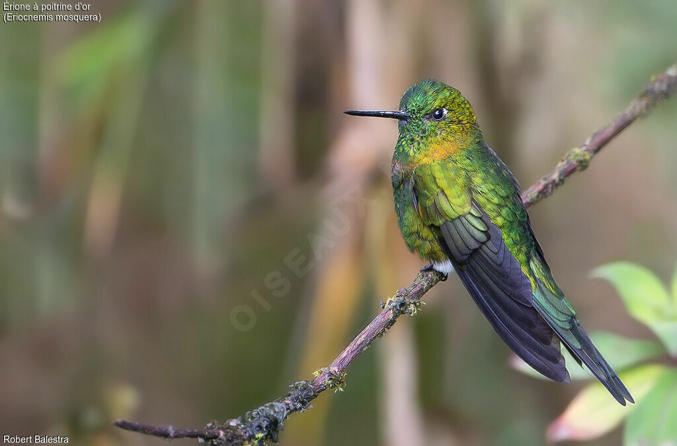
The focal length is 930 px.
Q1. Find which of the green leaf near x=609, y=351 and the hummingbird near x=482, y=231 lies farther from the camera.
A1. The green leaf.

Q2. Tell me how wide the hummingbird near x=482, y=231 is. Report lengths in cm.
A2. 3.3 cm.

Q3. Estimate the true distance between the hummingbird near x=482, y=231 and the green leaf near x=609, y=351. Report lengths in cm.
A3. 7.2 cm.

